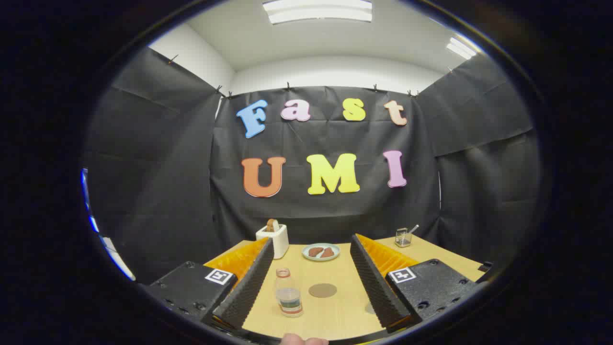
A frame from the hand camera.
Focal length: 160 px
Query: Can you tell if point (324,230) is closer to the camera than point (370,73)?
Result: Yes
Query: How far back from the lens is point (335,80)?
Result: 4 ft
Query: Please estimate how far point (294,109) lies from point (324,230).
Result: 4 ft
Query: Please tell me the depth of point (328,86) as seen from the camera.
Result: 4 ft
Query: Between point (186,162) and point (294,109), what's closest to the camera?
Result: Point (186,162)
